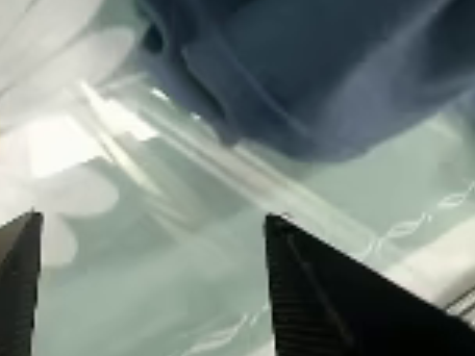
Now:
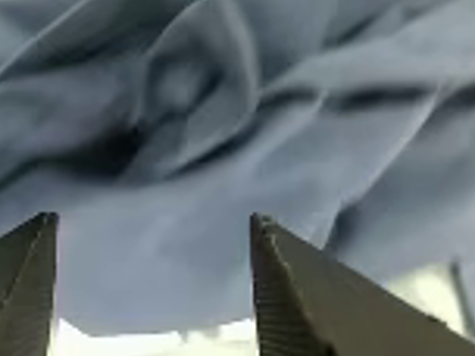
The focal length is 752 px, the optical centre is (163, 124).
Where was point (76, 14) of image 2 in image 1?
out of view
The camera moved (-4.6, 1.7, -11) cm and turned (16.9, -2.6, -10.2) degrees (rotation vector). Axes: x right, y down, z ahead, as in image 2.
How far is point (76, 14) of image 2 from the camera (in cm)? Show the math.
In image 1: out of view, so can't triangulate
Estimated depth ≈ 24.6 cm
